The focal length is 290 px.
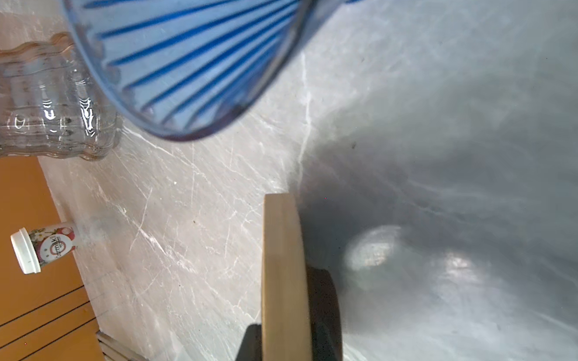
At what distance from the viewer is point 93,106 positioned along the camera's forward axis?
0.819 ft

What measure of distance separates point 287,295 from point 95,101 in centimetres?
25.3

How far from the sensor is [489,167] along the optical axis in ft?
0.30

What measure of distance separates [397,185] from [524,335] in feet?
0.20

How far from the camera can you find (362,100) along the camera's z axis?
0.11 meters

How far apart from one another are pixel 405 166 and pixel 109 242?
426 mm

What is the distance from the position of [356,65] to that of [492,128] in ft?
0.17

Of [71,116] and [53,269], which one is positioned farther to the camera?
[53,269]

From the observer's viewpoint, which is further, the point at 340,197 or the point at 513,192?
the point at 340,197

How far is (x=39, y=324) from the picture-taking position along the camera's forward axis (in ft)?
2.03

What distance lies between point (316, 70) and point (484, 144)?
0.07 metres

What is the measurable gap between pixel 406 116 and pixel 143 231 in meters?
0.29

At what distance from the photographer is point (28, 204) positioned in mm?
623

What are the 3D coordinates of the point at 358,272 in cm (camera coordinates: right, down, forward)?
(3.2, 4.0, 13.8)

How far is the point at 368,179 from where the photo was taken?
0.399 feet

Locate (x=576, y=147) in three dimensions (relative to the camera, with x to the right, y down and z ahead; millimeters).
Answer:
(78, -8, 77)

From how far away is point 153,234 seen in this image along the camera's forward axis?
0.29m

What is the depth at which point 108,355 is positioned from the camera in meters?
0.63

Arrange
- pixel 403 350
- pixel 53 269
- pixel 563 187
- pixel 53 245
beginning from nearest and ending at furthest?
1. pixel 563 187
2. pixel 403 350
3. pixel 53 245
4. pixel 53 269

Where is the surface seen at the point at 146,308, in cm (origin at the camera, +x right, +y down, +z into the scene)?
(-17.7, 14.8, 37.4)

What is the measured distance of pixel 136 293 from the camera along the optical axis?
38.5 centimetres

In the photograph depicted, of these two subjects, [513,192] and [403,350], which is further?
[403,350]

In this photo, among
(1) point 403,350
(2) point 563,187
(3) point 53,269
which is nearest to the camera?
(2) point 563,187
